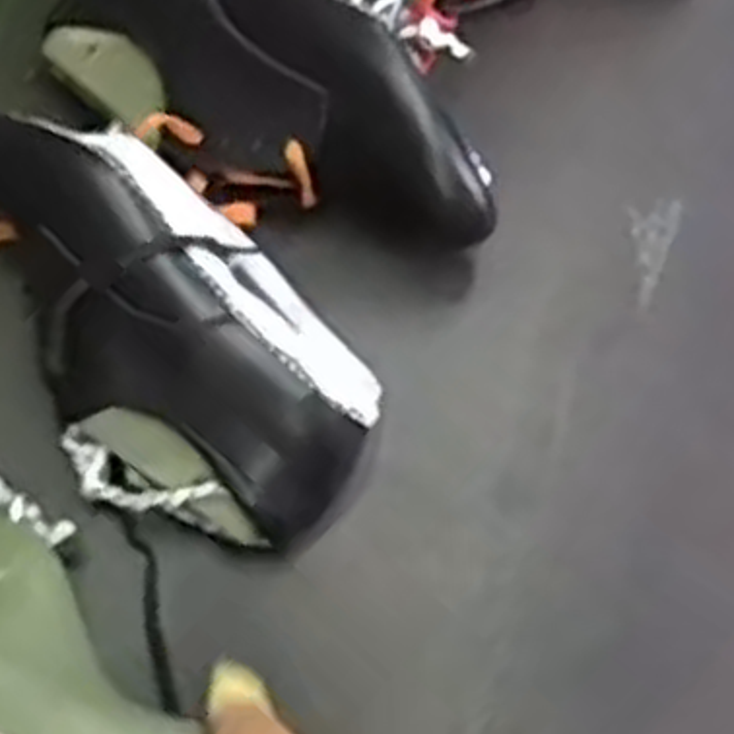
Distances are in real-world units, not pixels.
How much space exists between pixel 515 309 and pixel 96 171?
0.689ft

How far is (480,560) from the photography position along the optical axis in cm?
62.3

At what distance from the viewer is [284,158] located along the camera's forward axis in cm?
64.0

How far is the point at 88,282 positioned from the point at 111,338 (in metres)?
0.03

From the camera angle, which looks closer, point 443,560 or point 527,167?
point 443,560

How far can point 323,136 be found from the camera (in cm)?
63.9

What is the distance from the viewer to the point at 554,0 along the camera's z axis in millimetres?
730

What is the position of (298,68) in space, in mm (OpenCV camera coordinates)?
(-32, -136, 632)

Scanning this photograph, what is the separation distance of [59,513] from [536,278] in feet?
0.83

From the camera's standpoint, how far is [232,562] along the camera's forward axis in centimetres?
62.0

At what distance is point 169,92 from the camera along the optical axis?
25.60 inches

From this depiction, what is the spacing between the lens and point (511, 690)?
60.1 centimetres

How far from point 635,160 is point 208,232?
0.23 meters

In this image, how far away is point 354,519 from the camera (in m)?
0.62

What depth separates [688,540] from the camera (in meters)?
0.62

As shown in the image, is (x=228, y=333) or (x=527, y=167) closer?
(x=228, y=333)

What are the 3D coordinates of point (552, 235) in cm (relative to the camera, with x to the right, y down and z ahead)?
(9.1, -6.5, 68.1)

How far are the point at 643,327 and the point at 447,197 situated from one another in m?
0.12

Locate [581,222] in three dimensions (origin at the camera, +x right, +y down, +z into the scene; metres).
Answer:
(0.107, -0.072, 0.687)

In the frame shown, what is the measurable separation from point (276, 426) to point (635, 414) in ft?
0.58

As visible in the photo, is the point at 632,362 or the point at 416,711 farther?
the point at 632,362
